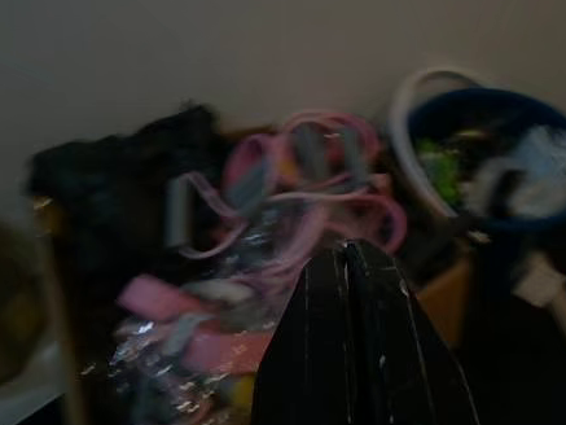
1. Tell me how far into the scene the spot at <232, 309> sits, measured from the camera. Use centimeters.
61.5
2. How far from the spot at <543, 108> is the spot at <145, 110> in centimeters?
63.5
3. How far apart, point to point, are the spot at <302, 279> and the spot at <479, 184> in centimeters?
76.0
